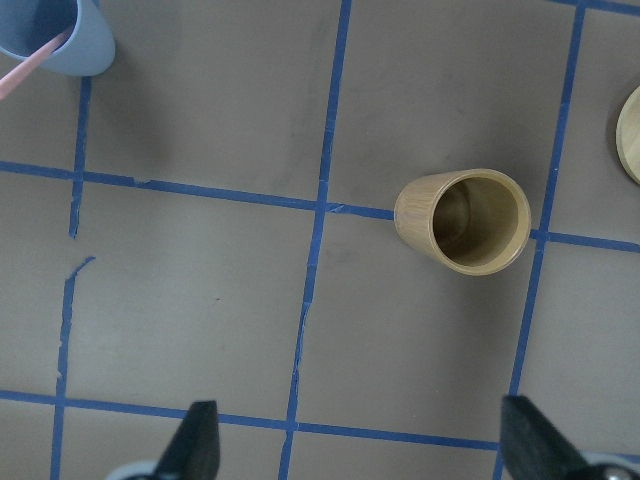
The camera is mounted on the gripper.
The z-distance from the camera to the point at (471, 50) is 18.4 inches.
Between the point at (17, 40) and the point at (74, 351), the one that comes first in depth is the point at (17, 40).
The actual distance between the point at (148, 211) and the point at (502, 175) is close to 13.2 inches.
